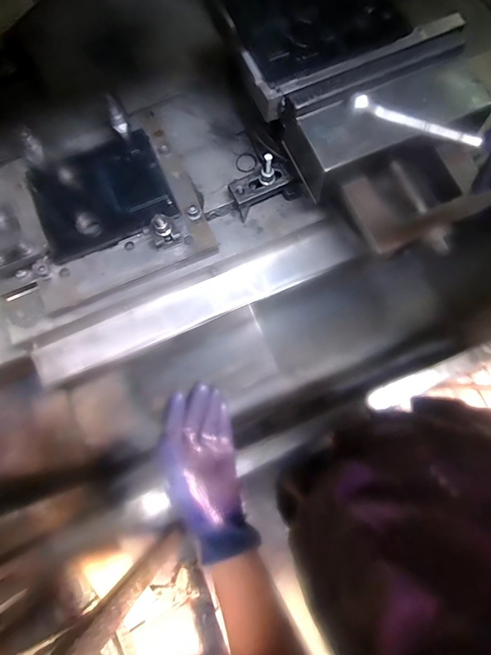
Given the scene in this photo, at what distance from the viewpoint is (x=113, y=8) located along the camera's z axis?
1.379m

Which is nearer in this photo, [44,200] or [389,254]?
[389,254]

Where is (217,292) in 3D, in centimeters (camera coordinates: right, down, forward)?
(-6.2, -7.8, 87.3)

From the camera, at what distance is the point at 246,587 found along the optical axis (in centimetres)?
40.9

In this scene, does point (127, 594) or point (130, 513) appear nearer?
point (127, 594)

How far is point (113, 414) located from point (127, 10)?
142.7 cm

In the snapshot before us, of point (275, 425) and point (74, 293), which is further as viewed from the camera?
point (275, 425)

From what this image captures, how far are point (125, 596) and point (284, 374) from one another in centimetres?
64.0

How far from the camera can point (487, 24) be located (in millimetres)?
1084

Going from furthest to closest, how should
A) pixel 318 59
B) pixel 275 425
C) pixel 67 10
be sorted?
pixel 67 10 → pixel 275 425 → pixel 318 59

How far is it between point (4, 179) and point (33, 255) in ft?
0.778

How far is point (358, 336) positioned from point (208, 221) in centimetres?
54.2

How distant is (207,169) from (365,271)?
1.569 feet

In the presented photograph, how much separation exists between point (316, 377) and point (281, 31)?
0.803 metres

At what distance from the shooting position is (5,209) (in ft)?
2.511

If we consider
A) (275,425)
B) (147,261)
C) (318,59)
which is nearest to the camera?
(318,59)

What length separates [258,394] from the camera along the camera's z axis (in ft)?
3.692

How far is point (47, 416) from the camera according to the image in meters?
1.239

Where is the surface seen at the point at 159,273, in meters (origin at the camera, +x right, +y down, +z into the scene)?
(-0.166, -0.106, 0.764)

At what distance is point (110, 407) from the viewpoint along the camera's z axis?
4.419 feet

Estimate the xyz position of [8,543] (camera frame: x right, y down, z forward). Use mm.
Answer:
(-339, 309, 561)

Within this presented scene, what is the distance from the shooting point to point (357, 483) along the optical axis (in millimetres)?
406

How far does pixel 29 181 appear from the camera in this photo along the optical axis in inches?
31.36
